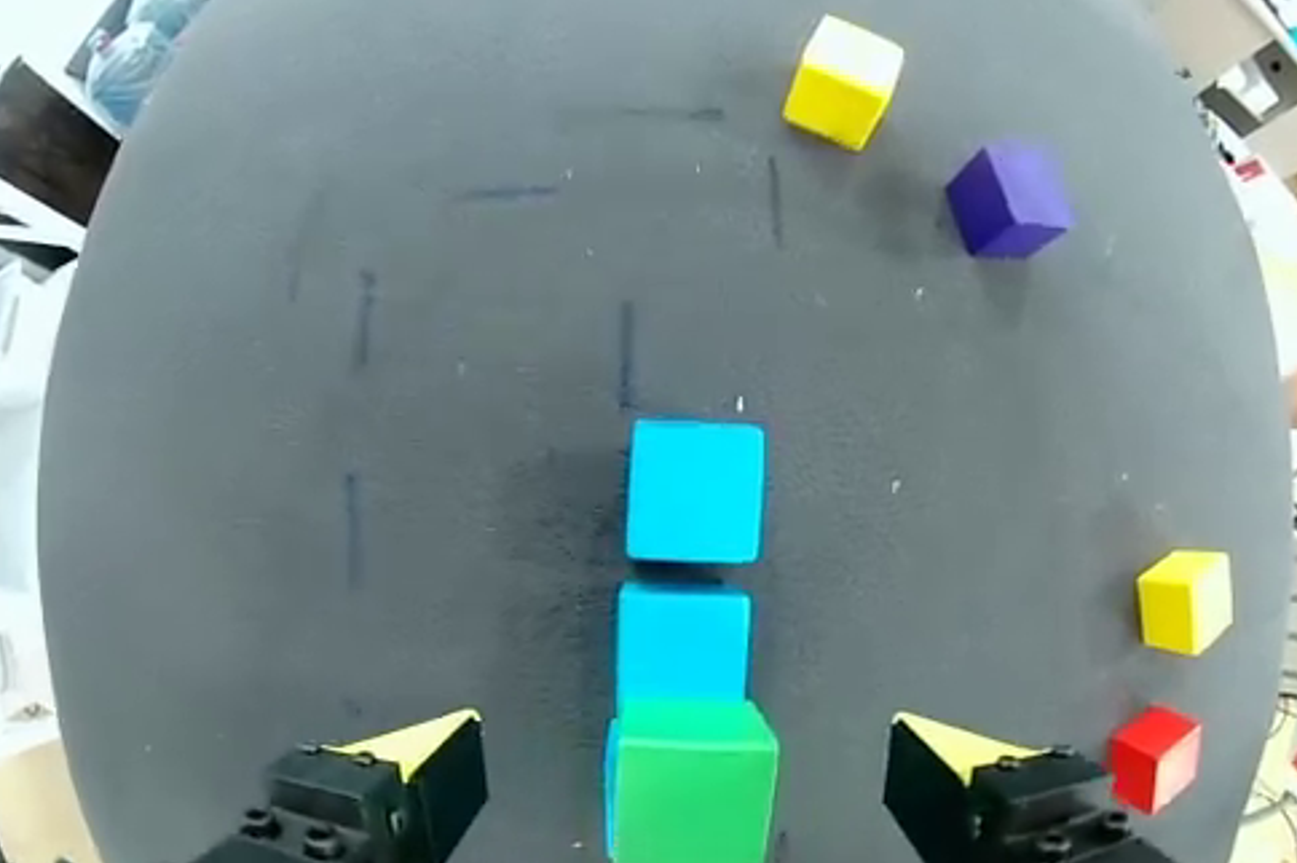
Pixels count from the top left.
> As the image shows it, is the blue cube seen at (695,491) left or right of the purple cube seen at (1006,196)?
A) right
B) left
B) left
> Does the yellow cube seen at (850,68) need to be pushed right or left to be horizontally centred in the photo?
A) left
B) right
A) left
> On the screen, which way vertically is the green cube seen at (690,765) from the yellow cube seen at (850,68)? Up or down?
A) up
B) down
B) down
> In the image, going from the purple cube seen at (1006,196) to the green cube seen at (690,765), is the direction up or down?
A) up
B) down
B) down
